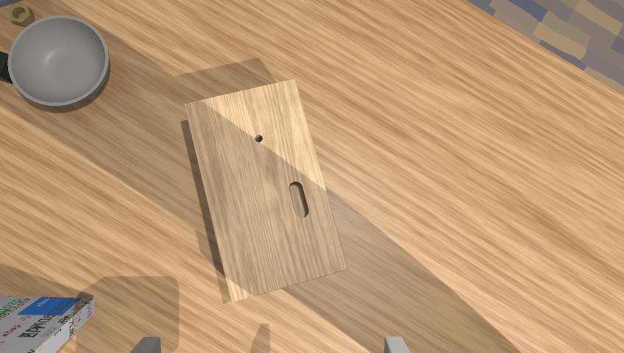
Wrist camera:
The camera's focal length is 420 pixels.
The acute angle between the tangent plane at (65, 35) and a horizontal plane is 51 deg.
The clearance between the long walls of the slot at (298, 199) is 0.5in.
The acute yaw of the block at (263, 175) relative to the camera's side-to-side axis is 75 deg.
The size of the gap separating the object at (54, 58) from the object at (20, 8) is 1.1in.
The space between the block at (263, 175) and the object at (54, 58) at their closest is 3.7in.
